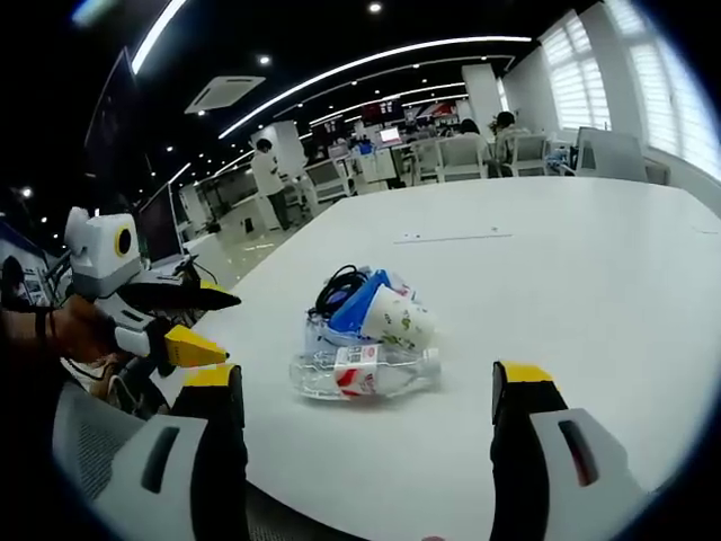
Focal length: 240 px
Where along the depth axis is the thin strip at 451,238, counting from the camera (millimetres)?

Approximately 537 millimetres

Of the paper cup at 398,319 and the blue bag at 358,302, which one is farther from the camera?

The blue bag

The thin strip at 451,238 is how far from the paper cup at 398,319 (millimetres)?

Approximately 341 millimetres

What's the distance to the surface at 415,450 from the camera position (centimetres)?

Approximately 17.6 centimetres

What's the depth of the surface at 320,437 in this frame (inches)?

Approximately 8.3 inches

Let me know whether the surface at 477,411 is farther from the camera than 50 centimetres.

No

